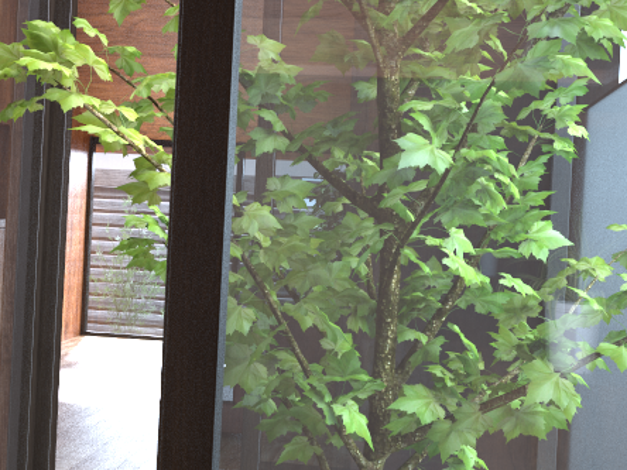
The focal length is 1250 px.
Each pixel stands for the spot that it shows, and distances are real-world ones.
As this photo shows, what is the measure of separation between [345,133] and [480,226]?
0.45 feet

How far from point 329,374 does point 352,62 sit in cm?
27

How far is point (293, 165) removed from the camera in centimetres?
108

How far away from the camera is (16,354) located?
10.3ft

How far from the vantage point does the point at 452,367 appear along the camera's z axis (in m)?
1.07

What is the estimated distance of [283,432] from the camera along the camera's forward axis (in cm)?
109

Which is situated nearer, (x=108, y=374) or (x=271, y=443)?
(x=271, y=443)

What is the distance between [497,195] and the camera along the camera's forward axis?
1.07 metres

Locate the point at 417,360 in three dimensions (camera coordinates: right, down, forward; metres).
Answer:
(0.09, 0.11, 1.08)

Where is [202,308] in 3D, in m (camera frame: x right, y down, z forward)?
(-0.10, 0.06, 1.07)

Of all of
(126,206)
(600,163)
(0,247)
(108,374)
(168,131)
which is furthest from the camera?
(126,206)

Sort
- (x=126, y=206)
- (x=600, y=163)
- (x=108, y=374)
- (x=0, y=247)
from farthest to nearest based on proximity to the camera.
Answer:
1. (x=126, y=206)
2. (x=108, y=374)
3. (x=0, y=247)
4. (x=600, y=163)

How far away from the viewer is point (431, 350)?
3.52 ft

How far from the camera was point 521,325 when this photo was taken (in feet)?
3.50

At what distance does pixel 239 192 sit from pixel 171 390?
0.59 feet

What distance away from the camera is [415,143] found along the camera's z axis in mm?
1073

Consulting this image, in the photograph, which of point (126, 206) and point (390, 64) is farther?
point (126, 206)

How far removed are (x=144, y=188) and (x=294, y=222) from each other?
2.49ft

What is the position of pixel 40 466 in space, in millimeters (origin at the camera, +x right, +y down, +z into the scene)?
(-711, 603, 3218)

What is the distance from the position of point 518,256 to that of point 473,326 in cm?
7

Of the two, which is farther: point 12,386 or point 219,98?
point 12,386

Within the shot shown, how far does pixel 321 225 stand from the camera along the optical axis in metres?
1.08

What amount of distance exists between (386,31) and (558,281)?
0.84 ft
